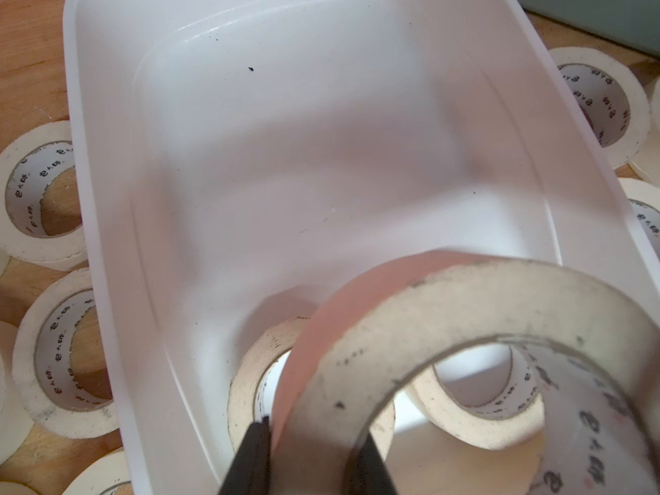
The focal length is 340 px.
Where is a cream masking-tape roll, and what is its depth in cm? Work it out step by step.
Location: (605, 86)
Endpoints: (583, 47), (638, 148)
Size in the image = √((638 − 583)² + (148 − 47)²) = 115 px
Actual size ≈ 9.8 cm
Depth = focal length × actual size / size in the image = 340 × 9.8 / 115 = 29.0 cm
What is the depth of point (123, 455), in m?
0.23
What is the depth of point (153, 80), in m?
0.33
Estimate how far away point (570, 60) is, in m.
0.31
